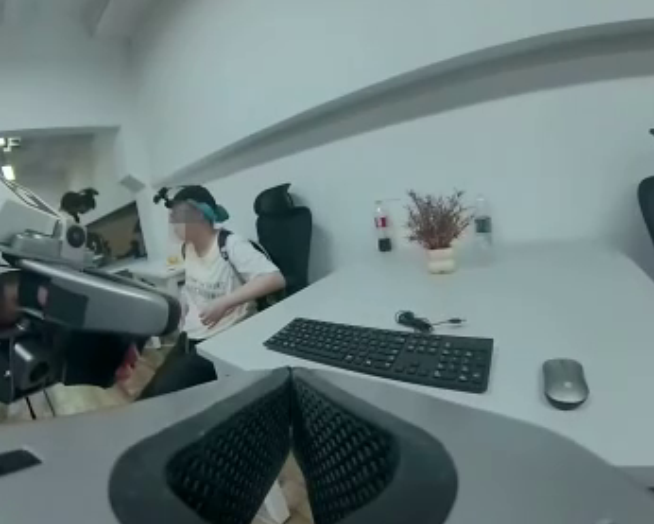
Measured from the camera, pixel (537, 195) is 0.95 metres away.
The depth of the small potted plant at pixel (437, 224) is 0.86 metres.
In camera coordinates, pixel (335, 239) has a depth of 1.51 metres.
